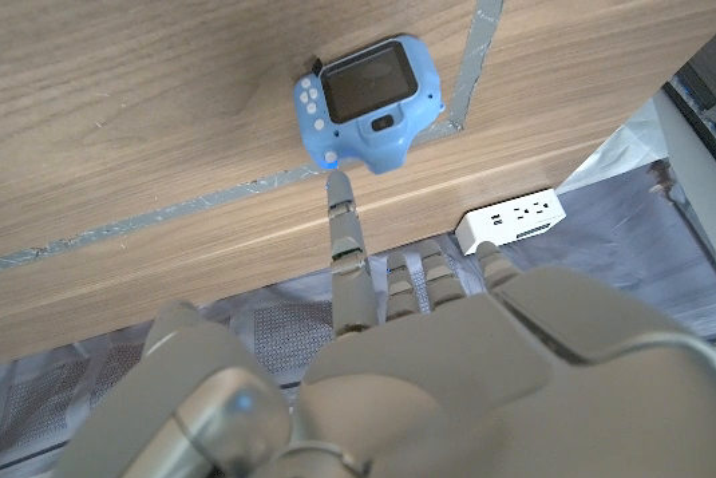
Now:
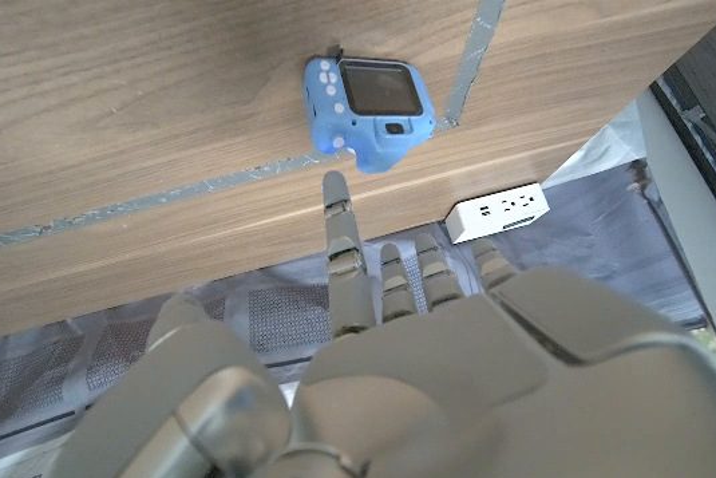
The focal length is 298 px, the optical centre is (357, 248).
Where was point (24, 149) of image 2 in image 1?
[11, 169]
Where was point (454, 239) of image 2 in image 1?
[465, 250]
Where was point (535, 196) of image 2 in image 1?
[550, 202]
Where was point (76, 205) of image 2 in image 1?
[71, 226]
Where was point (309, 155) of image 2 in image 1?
[307, 167]
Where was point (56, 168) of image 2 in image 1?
[46, 188]
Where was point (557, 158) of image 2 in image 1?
[571, 161]
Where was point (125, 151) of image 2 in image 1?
[114, 168]
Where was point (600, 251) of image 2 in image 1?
[623, 258]
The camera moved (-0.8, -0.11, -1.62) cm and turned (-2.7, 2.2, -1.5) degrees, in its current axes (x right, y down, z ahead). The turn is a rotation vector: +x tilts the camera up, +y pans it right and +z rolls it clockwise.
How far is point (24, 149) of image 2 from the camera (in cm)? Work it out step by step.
In image 1: (11, 169)
Lens distortion: small, but non-square pixels can throw off triangulation
Estimated depth ≈ 19.1 cm
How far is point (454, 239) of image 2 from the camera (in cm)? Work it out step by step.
In image 1: (465, 250)
Lens distortion: small
With the camera's turn undone = (465, 250) rotated by (2.7, -2.2, 1.5) degrees = (452, 239)
Disparity in x = 452 - 454 = -2 px, too small to triangulate
Estimated depth ≈ 51.3 cm
